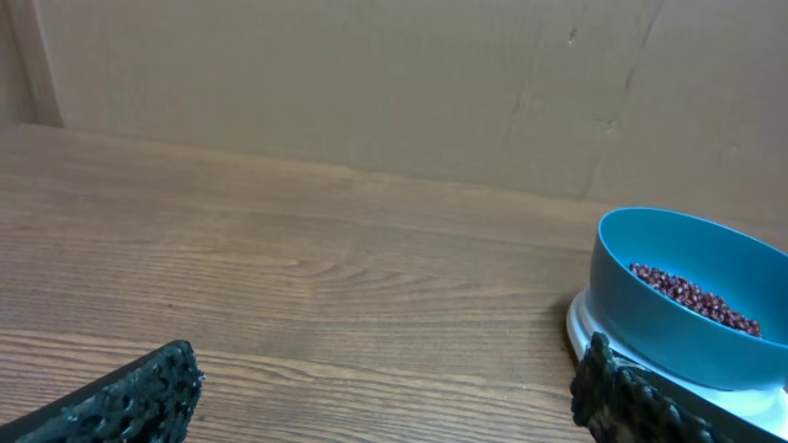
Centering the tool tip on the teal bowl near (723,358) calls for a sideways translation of 0.20 meters to the right.
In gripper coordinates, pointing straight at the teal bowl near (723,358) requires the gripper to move down.
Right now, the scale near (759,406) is 0.33 meters from the gripper tips.
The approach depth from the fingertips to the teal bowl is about 0.11 meters.
